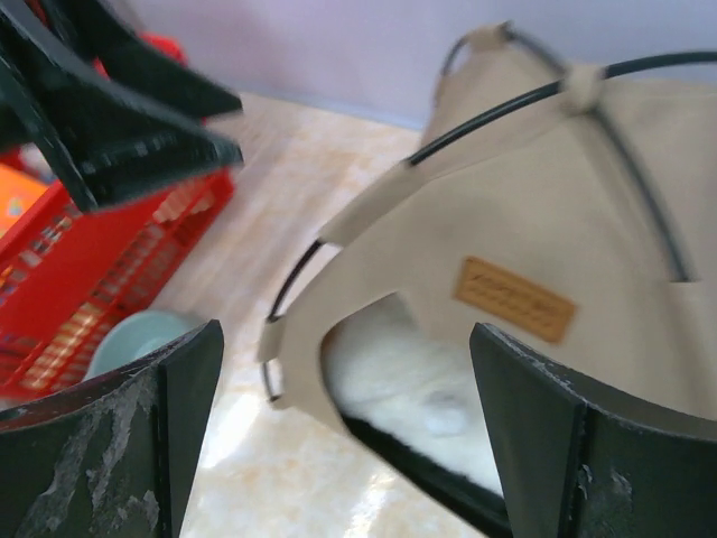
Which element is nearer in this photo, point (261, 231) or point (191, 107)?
point (191, 107)

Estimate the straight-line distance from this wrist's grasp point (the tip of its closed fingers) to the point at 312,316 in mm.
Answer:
179

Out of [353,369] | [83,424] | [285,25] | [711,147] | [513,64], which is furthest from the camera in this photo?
[285,25]

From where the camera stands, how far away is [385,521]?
1.457 ft

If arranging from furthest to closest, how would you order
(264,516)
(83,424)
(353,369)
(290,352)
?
1. (264,516)
2. (353,369)
3. (290,352)
4. (83,424)

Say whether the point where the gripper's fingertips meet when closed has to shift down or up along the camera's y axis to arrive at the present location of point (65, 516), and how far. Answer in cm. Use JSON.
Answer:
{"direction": "down", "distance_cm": 1.8}

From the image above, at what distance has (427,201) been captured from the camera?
0.812 feet

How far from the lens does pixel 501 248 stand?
0.24 metres

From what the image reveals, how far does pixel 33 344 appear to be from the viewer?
477mm

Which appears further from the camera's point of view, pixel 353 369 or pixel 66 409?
pixel 353 369

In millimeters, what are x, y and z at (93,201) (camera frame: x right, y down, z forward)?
(-136, -37, 224)

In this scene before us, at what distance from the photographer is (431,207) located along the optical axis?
249 millimetres

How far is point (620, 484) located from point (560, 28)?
51.8 centimetres

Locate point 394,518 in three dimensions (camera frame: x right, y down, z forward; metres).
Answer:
(0.037, 0.250, 0.444)

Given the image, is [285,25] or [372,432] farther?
[285,25]

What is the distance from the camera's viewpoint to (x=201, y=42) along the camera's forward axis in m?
0.77

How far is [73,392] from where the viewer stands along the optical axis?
87 millimetres

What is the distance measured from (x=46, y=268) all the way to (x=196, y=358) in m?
0.43

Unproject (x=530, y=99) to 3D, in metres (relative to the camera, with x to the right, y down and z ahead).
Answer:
(0.085, -0.086, 0.215)

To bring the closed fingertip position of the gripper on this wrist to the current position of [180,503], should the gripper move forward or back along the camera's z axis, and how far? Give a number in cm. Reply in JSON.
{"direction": "back", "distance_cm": 3.7}

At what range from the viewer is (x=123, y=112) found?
0.21 metres

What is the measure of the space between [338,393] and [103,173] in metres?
0.28

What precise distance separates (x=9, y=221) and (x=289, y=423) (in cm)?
42.2

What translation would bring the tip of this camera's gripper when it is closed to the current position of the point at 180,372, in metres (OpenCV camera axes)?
(-0.042, 0.005, -0.038)

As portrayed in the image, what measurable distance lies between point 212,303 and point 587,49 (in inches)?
21.50

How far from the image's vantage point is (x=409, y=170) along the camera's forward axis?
236 mm

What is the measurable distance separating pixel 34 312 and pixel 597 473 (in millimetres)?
545
